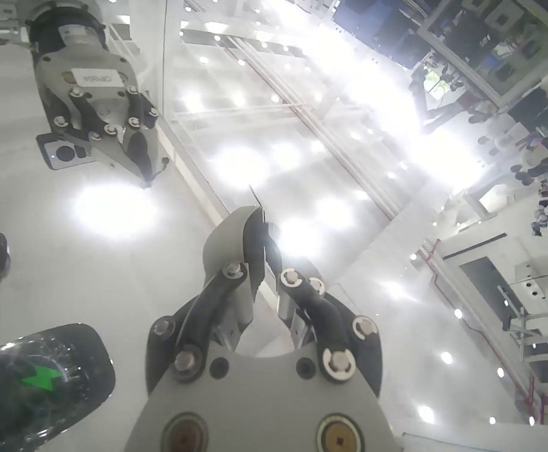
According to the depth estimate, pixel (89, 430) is 1.23 m from the camera.
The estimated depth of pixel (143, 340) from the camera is 1.59 m.
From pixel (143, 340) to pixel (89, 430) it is 0.65 m.
